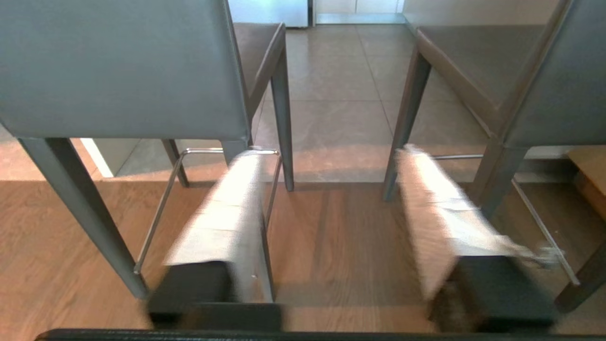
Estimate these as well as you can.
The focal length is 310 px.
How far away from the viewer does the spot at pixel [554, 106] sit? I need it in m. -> 0.400 m
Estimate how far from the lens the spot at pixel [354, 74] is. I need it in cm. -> 181.2 cm
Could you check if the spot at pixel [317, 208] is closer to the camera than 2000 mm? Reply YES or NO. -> YES
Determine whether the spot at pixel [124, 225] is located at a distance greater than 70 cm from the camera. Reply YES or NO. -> YES
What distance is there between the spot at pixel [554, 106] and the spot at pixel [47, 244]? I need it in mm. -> 1313 mm
